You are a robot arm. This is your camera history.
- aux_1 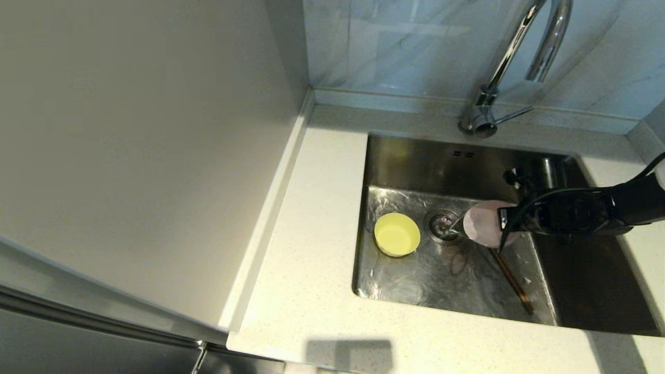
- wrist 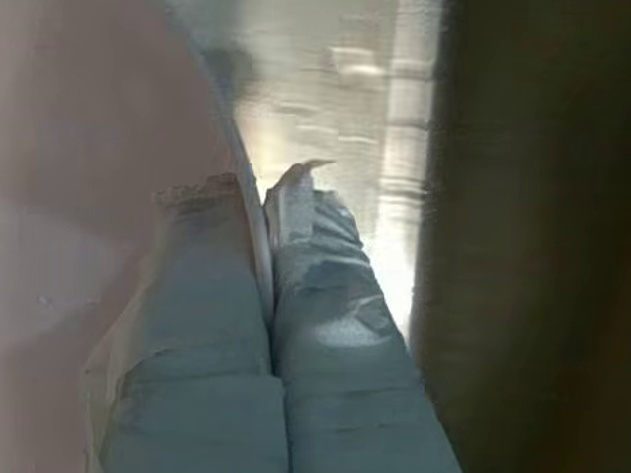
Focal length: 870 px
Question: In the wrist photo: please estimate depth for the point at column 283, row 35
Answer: roughly 26.1 centimeters

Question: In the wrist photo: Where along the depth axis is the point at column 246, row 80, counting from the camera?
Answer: roughly 25.8 centimeters

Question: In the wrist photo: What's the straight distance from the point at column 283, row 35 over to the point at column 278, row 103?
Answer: roughly 2.0 centimeters

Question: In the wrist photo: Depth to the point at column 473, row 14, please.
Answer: roughly 26.5 centimeters

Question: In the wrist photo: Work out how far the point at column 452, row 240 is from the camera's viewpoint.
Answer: roughly 27.1 centimeters

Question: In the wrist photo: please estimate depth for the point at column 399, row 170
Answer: roughly 28.1 centimeters

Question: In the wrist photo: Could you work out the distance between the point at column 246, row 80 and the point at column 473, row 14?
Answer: roughly 6.9 centimeters

